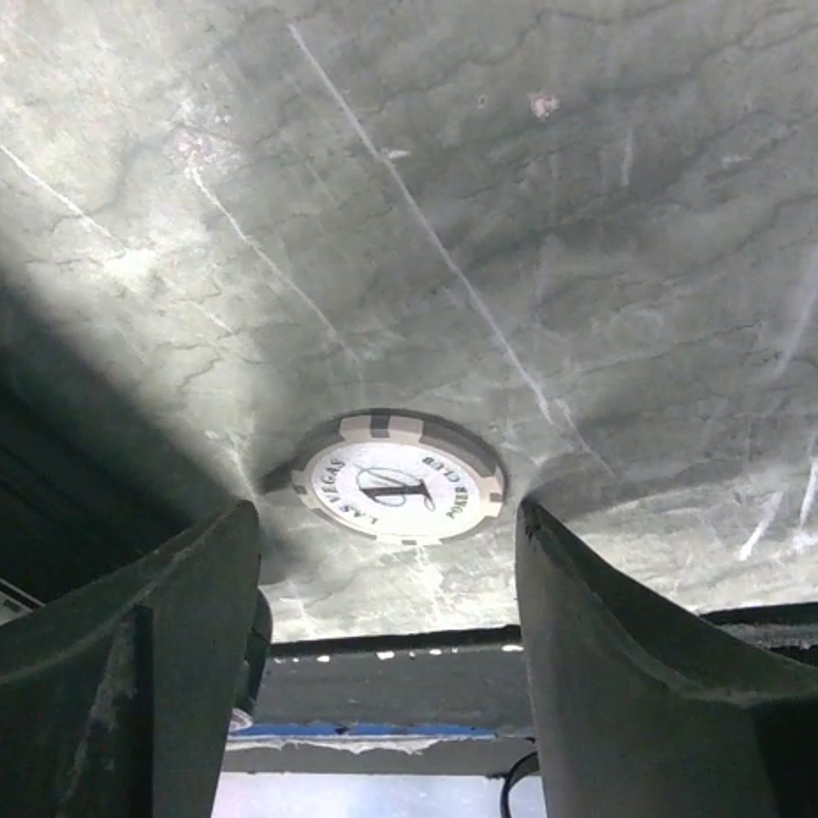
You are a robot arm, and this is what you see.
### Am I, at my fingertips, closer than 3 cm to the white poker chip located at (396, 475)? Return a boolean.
true

